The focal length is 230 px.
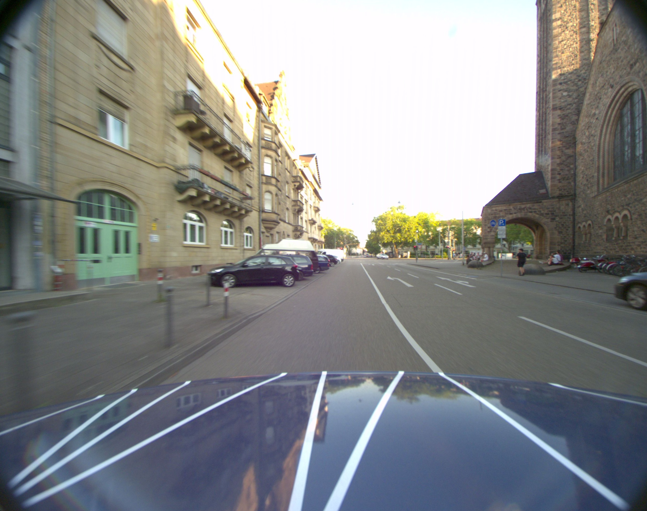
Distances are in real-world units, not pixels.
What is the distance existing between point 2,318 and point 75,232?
4.19 m

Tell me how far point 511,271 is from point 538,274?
4071mm

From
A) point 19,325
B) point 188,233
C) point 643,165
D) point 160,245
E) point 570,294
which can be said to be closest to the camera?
point 19,325

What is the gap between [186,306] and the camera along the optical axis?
6.62 metres

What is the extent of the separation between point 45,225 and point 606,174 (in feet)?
108

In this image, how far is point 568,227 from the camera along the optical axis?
73.2ft

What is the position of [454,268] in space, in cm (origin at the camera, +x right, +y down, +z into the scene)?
(1309, 101, 2287)

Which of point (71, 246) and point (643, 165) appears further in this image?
point (643, 165)

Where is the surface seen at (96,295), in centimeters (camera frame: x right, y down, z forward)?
(-770, 127, 765)

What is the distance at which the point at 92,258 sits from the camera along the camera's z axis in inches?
329

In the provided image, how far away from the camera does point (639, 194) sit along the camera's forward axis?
13.5 meters

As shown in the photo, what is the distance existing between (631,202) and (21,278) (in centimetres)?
2912

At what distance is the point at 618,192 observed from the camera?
15.4 m

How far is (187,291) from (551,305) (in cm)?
1257

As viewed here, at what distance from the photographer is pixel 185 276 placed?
38.9ft

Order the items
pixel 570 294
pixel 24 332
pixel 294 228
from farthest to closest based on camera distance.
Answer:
pixel 294 228 → pixel 570 294 → pixel 24 332

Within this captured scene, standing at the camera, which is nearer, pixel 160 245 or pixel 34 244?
pixel 34 244

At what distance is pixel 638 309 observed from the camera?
5630mm

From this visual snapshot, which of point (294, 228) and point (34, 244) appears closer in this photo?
point (34, 244)

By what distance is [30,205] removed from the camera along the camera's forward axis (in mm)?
6275

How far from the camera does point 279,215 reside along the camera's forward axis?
79.4 ft

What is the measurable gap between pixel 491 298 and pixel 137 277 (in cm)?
1424

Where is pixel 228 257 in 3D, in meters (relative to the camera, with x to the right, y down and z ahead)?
(-6.72, -0.01, 15.91)
